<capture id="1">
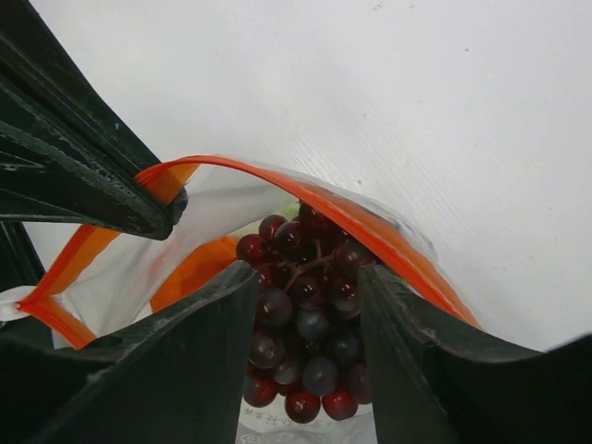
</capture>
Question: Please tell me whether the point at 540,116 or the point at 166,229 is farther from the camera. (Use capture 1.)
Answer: the point at 540,116

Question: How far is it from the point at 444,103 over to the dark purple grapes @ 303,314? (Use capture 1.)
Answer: 10.9 in

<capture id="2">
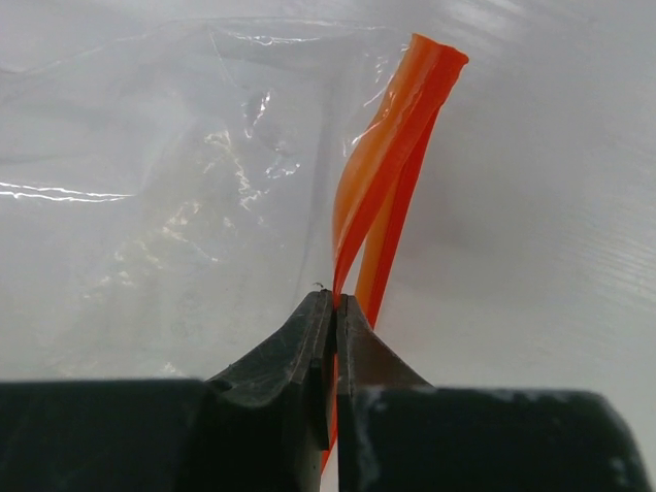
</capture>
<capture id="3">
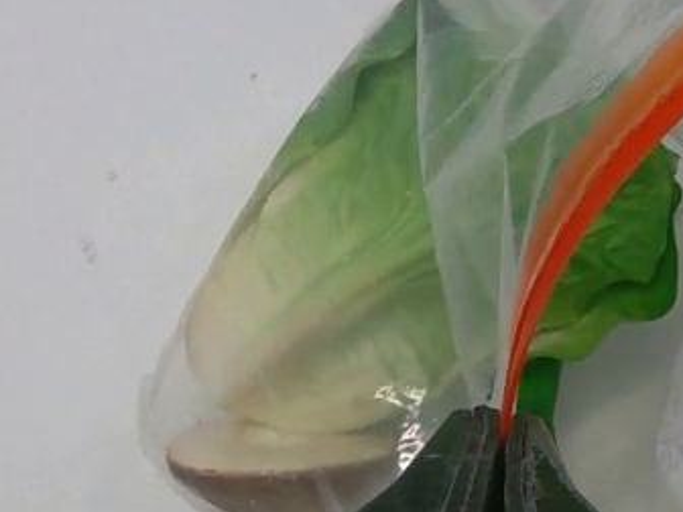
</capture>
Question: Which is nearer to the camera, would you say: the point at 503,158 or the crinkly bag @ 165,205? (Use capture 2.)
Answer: the point at 503,158

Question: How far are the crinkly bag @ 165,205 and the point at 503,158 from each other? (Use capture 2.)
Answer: 5.0 in

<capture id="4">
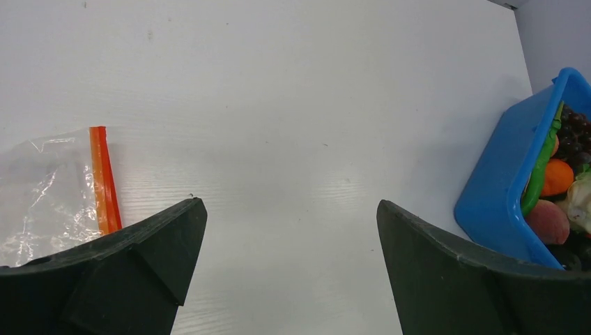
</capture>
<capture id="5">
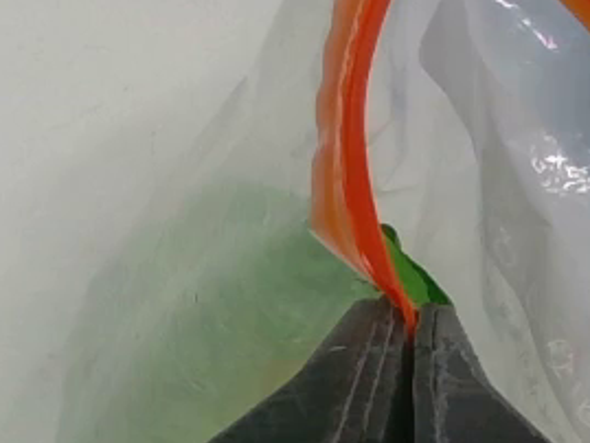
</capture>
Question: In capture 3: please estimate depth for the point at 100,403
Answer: 14.9 in

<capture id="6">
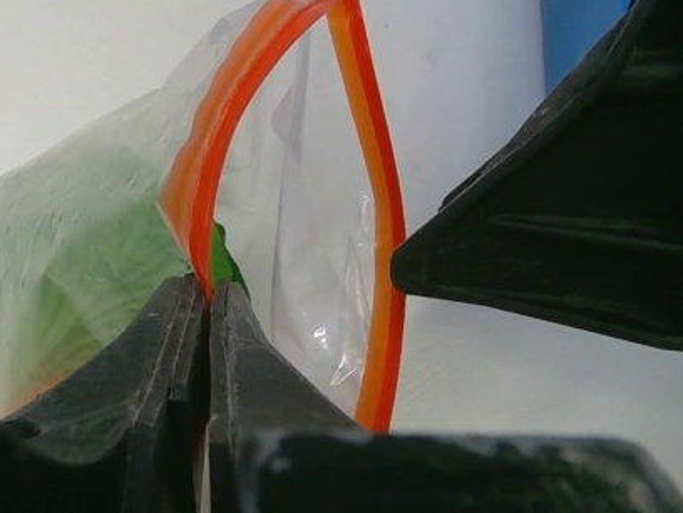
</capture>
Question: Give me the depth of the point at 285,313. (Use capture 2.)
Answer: 7.6 in

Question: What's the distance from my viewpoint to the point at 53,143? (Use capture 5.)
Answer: 16.9 in

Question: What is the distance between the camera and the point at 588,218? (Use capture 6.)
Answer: 7.7 in

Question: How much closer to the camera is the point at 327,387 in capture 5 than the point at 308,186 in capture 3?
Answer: 7.4 in

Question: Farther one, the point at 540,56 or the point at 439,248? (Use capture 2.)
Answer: the point at 439,248

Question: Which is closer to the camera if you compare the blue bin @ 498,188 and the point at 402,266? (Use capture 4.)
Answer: the point at 402,266

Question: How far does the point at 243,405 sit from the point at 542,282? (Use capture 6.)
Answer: 5.4 in

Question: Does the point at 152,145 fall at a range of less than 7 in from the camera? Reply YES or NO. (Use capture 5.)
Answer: NO

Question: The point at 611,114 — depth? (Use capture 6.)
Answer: 7.2 in

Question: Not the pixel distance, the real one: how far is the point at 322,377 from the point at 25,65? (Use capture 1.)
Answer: 7.3 in

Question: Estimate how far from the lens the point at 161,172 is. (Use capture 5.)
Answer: 17.2 in

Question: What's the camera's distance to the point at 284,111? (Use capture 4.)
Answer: 16.9 in

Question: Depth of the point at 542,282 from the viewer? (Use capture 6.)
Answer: 8.0 in

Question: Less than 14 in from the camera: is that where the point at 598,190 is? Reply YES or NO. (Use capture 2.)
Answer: YES

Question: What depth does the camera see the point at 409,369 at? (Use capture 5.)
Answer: 4.7 in

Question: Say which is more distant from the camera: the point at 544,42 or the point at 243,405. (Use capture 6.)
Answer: the point at 544,42

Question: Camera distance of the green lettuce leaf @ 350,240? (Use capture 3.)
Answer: 11.0 in

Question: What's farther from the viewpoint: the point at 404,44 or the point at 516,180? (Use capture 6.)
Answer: the point at 404,44

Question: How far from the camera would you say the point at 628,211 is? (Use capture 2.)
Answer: 5.9 in

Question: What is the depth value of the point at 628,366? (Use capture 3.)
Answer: 12.8 in

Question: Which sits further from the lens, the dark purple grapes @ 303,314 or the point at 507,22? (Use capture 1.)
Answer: the point at 507,22

